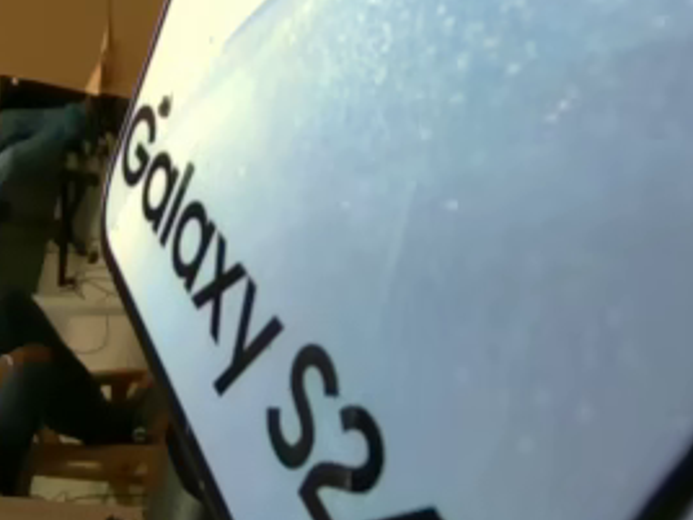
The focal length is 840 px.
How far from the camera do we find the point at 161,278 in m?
0.080

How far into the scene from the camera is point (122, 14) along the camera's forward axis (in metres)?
0.772

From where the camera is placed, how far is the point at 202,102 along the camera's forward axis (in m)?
0.079

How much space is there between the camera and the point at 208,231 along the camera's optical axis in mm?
75

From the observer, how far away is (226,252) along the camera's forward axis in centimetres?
7.2

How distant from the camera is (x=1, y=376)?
5.893ft

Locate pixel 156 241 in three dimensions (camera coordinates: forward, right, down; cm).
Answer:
(8.2, -1.9, -0.2)

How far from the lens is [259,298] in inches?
2.64

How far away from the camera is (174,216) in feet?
0.263

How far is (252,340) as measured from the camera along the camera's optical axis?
0.067m
